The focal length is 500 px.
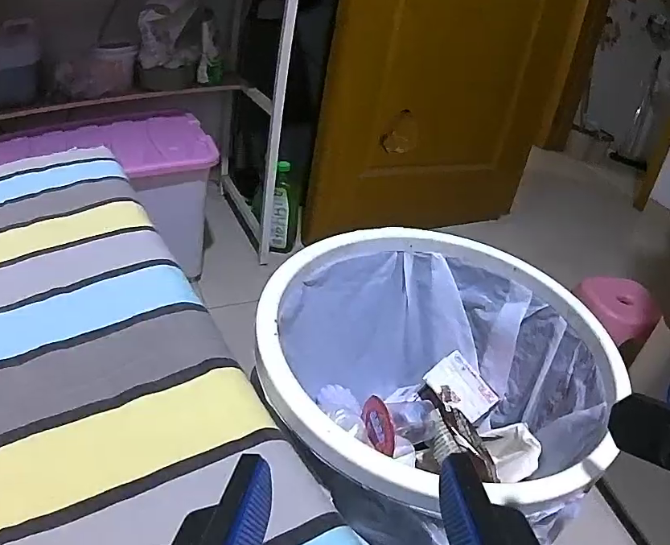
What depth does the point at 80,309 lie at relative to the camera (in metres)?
0.27

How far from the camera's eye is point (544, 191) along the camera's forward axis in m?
2.11

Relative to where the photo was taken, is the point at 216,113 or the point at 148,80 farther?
the point at 216,113

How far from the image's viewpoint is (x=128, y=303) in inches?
11.06

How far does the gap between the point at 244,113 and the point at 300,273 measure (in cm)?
110.0

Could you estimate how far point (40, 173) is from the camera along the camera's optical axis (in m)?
0.41

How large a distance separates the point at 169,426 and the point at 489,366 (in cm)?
28.4

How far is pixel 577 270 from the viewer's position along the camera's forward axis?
1533mm

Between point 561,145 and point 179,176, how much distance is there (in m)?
2.56

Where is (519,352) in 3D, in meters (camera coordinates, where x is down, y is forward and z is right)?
(0.063, 0.383, 0.152)

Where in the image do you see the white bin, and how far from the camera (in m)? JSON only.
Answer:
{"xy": [275, 370], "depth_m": 0.246}

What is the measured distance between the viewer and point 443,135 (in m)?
1.35

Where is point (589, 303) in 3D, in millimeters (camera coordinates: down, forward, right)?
(59, 1062, 603)

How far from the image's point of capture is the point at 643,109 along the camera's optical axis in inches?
120.90

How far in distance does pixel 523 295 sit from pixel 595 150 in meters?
3.08

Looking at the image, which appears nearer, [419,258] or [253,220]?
[419,258]

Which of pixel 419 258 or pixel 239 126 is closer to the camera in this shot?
pixel 419 258

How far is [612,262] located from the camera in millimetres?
1648
